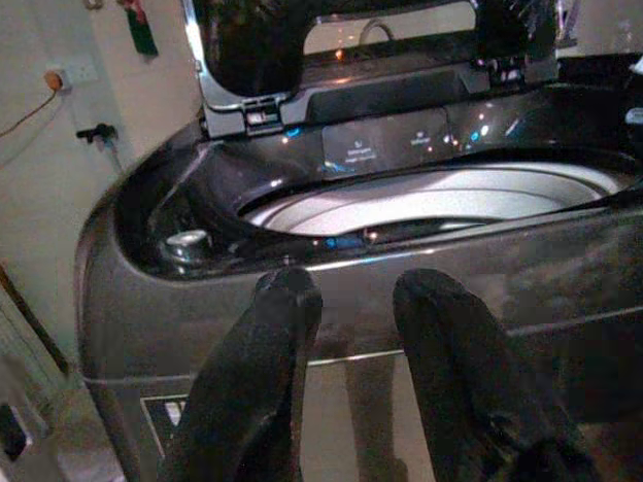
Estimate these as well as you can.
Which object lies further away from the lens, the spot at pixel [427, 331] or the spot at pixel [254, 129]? The spot at pixel [254, 129]
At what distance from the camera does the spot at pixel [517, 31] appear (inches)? 21.9 inches
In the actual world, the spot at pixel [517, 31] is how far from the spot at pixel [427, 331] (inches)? 24.1 inches
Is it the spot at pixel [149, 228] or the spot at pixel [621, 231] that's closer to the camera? The spot at pixel [621, 231]
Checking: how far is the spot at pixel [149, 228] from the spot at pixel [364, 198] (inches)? 16.0 inches
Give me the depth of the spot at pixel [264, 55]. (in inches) 21.1 inches
